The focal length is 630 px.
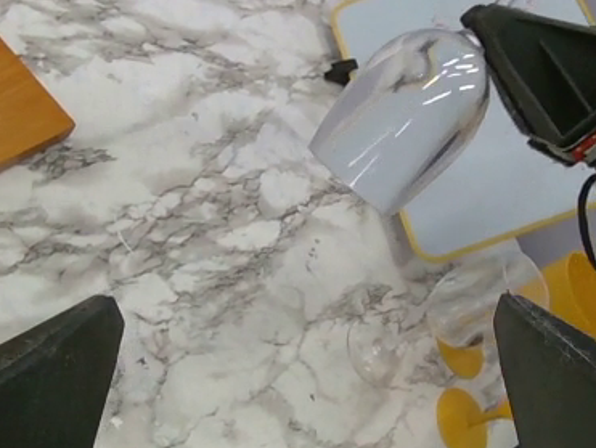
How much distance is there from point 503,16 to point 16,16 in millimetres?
402

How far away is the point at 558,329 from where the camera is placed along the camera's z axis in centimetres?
11.4

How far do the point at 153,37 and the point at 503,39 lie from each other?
1.287ft

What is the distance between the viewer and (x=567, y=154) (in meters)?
0.33

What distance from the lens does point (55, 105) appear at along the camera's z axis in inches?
19.13

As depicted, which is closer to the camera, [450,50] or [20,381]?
[20,381]

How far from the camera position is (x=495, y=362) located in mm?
713

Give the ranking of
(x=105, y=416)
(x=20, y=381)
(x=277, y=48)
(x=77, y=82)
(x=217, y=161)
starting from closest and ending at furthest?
(x=20, y=381)
(x=105, y=416)
(x=77, y=82)
(x=217, y=161)
(x=277, y=48)

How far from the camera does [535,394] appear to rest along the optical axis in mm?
118

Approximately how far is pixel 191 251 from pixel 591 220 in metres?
0.56

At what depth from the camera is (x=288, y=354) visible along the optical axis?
54.1 centimetres

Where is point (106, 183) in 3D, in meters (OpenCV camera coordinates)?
(-0.151, -0.032, 0.508)

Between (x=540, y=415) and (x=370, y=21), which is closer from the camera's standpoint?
(x=540, y=415)

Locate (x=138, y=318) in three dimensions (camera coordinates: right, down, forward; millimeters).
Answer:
(-117, 70, 473)

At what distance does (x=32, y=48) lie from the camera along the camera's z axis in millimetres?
524

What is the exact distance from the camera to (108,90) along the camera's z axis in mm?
551

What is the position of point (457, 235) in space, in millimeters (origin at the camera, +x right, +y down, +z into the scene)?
(169, 12, 661)

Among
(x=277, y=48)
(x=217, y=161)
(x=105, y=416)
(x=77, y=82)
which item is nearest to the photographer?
(x=105, y=416)

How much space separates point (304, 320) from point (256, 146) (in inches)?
7.11

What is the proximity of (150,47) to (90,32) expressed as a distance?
5.7cm

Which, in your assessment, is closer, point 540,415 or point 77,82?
point 540,415

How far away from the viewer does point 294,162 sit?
25.74 inches

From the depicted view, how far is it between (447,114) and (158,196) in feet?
0.98
